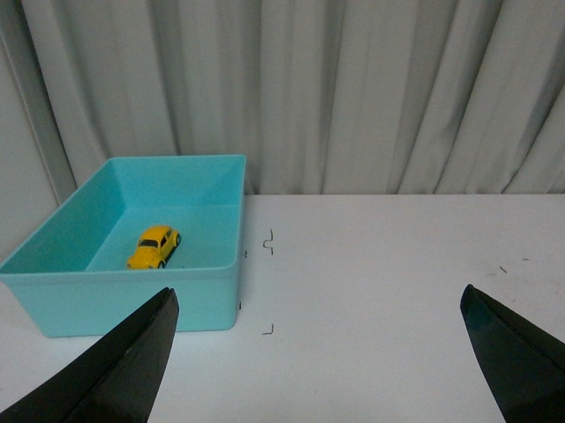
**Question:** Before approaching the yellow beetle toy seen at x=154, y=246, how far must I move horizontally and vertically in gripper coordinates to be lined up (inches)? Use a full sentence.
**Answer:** The gripper should go 7.0 inches to the left and 7.8 inches down.

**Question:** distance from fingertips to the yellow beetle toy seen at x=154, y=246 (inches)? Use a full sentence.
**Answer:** The Euclidean distance from the gripper fingertips to the yellow beetle toy seen at x=154, y=246 is 16.1 inches.

